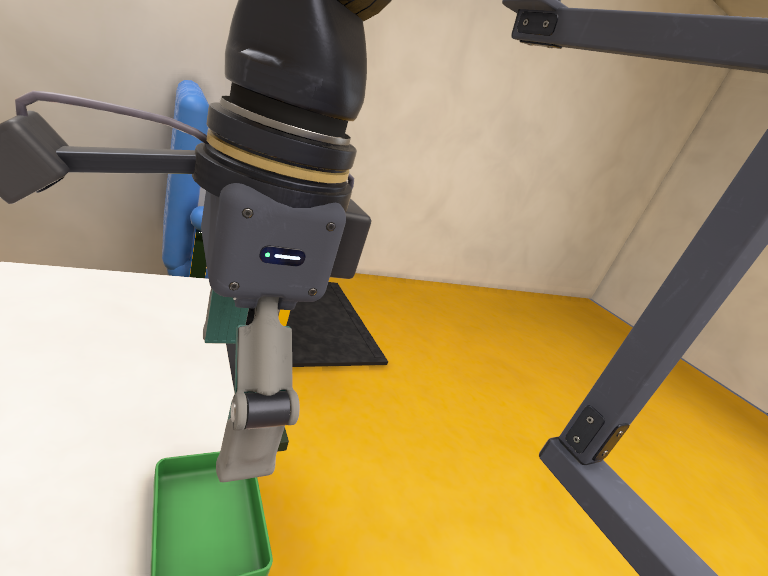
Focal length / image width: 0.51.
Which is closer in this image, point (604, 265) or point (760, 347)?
point (760, 347)

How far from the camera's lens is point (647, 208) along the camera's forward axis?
4.155 meters

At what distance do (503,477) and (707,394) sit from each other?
2561 mm

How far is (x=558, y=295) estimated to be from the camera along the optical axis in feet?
14.121

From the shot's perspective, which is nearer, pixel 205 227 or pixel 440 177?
pixel 205 227

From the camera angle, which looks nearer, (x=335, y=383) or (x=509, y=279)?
(x=335, y=383)

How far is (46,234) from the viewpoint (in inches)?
62.08

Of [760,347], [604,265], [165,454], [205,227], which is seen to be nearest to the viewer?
[205,227]

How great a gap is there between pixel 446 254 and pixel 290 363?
3.250 metres

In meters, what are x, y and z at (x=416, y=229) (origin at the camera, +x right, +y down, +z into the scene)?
(0.251, -0.452, 3.112)

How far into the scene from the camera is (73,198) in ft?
5.097

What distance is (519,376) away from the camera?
248.1cm

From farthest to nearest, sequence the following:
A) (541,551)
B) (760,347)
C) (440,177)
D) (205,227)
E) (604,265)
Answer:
(604,265) → (760,347) → (440,177) → (541,551) → (205,227)

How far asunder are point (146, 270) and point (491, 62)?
2436mm

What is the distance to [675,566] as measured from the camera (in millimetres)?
295

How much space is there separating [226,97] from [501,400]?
2.240 metres

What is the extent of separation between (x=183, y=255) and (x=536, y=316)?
2.958 metres

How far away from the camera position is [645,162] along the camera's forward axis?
3810 millimetres

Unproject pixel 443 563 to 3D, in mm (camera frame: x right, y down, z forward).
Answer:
(187, 868, 1269)

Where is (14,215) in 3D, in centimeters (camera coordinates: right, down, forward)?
(-138.1, -27.1, 150.5)

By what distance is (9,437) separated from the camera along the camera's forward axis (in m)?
0.431

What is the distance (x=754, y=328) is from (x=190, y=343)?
4.348m

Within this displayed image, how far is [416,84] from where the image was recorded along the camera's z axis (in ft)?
8.350
